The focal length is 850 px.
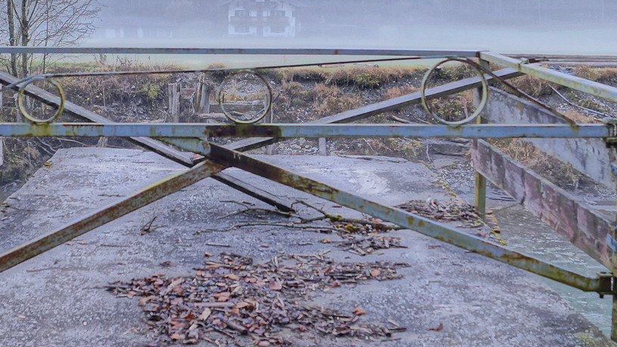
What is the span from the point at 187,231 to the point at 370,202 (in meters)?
2.31

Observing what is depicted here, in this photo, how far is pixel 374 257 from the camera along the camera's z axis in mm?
5513

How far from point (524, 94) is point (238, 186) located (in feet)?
7.85

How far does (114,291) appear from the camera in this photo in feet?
15.0

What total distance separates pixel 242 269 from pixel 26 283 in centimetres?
124

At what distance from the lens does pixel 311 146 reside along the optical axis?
79.9 feet

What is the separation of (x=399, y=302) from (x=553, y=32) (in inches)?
2741

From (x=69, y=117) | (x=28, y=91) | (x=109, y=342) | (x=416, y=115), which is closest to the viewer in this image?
(x=109, y=342)

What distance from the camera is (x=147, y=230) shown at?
597 cm

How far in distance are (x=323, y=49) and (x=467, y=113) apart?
216 inches

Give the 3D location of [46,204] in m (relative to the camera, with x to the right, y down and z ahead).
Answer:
(-1.99, 0.23, 6.35)

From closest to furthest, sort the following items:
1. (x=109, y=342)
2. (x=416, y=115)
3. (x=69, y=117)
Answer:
(x=109, y=342) → (x=69, y=117) → (x=416, y=115)

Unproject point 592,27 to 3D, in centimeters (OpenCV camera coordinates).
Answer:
(2285, -1190, 7089)

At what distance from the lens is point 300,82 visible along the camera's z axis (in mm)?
26517

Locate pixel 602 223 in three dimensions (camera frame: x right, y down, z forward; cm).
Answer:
(131, 22, 401)

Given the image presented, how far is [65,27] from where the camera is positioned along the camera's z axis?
20335 millimetres

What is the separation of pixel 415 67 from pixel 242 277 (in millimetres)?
27114

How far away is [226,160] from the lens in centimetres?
389

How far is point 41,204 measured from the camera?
6347mm

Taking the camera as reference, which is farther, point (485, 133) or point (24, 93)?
point (24, 93)

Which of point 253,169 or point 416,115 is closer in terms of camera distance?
point 253,169

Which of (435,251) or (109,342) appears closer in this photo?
(109,342)

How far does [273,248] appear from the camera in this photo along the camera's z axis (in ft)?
18.5
